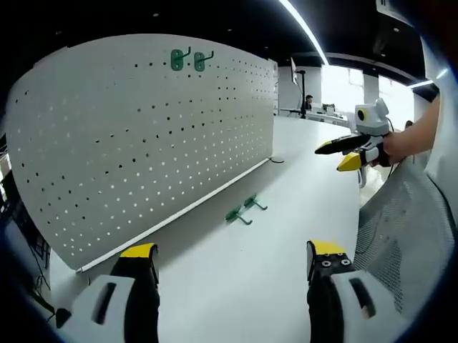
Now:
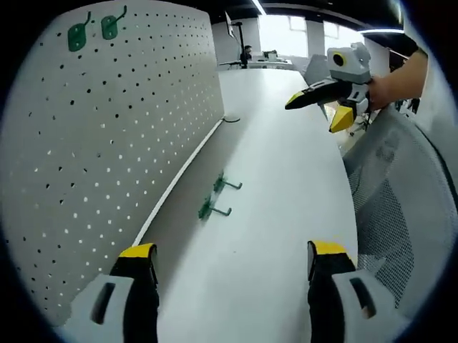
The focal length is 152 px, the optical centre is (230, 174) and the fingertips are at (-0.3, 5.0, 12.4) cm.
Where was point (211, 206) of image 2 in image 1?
[238, 214]
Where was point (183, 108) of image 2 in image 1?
[239, 139]
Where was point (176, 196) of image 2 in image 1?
[211, 202]
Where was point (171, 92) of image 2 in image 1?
[233, 124]
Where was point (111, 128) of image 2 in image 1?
[175, 137]
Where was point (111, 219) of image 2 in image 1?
[149, 198]
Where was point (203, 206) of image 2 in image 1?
[231, 212]
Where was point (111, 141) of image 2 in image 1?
[172, 145]
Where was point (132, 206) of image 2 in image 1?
[168, 198]
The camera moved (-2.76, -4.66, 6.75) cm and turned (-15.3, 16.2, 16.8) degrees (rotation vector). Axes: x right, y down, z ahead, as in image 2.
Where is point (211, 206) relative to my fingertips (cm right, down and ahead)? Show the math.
Same point in image 1: (238, 214)
Lens distortion: small
With the camera's turn undone = (238, 214) rotated by (15.3, -16.2, -16.8) degrees = (200, 176)
Disparity in y = 176 - 206 = -30 px
Pixels from centre = 176 - 174 = 2 px
Depth = (focal length * move down - pixels from centre * move ahead) / disparity = (152 * (-4.66) - 2 * 6.75) / (-30) = (-708.32 - 13.5) / (-30) = -721.82 / (-30) = 24.1 cm
Right of the camera: about -3.1 cm
Down from the camera: about 5.2 cm
Offset = (right, down, depth) - fingertips = (-3.1, 5.2, 24.1) - (-0.3, 5.0, 12.4) = (-2.8, 0.2, 11.7) cm
Between the fingers? no
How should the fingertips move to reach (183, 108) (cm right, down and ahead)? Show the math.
Same point in image 1: (239, 139)
Lens distortion: too large to triangulate
Estimated depth: about 28.2 cm
Right of the camera: about -9.8 cm
Down from the camera: about -13.8 cm
Offset = (right, down, depth) - fingertips = (-9.8, -13.8, 28.2) - (-0.3, 5.0, 12.4) = (-9.5, -18.8, 15.8) cm
Between the fingers? no
